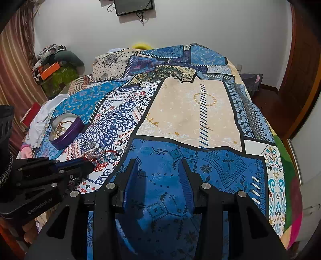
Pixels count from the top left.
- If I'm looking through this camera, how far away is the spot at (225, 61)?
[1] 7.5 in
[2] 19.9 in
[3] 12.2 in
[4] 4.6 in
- 2
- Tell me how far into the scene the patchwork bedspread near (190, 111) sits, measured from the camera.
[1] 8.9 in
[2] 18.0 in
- 1
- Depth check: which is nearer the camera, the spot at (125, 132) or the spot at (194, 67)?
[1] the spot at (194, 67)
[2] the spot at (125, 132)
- 2
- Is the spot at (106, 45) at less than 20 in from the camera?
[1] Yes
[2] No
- 2
